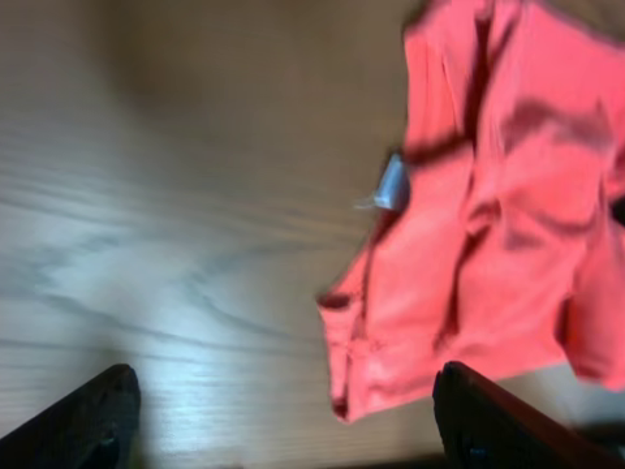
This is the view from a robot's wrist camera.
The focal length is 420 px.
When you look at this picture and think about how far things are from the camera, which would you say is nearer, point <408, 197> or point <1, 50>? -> point <1, 50>
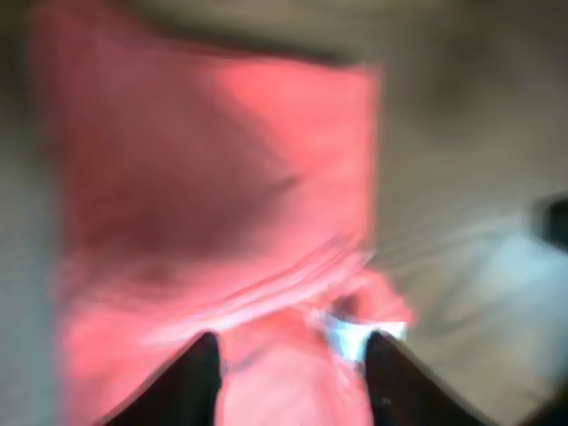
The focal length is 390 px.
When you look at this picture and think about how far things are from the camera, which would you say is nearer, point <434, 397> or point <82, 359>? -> point <434, 397>
